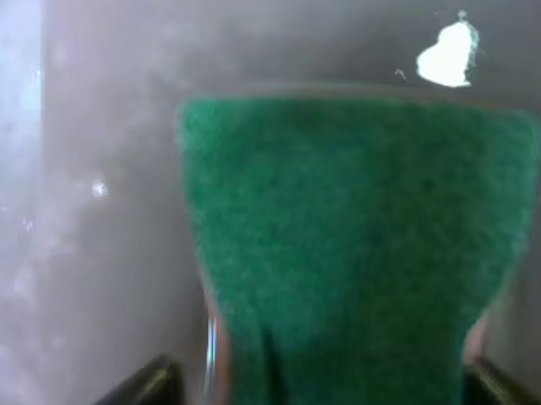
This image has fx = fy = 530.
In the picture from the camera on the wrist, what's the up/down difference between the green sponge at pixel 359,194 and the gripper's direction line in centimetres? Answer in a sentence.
Nudge it 3.8 cm up.
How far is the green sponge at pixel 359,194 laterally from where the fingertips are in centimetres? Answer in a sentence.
It's 0.6 cm right.
